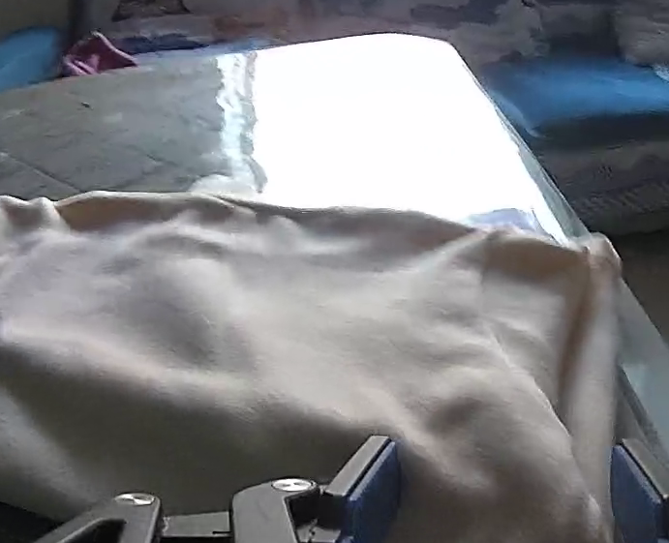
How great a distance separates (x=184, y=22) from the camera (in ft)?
6.005

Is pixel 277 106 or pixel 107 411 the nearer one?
pixel 107 411

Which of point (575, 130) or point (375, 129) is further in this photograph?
point (575, 130)

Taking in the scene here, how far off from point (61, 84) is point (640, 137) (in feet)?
4.057

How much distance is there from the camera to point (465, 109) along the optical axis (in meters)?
0.467

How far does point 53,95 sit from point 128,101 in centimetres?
11.3

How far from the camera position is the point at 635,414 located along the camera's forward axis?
0.690 feet

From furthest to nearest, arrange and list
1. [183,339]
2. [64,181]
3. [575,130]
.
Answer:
[575,130] > [64,181] > [183,339]

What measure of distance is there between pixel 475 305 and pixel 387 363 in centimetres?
4.1

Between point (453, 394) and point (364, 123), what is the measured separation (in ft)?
0.973

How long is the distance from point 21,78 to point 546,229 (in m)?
1.580

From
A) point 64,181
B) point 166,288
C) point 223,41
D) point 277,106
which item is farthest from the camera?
point 223,41

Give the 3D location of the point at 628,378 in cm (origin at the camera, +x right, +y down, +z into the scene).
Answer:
(9.7, 3.6, 22.4)

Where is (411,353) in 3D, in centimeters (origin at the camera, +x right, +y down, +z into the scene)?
(2.3, 2.4, 21.1)

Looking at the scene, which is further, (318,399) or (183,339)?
(183,339)

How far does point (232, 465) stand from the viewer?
181 mm

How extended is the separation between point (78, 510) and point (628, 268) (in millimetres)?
1544

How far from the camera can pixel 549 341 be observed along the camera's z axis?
0.714 ft

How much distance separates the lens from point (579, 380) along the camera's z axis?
0.204 meters

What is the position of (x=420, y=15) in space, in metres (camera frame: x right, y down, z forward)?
(0.211, -0.690, 1.846)

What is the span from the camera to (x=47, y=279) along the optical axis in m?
0.280

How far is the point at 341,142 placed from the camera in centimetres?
43.2

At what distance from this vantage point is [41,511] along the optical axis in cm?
19.3
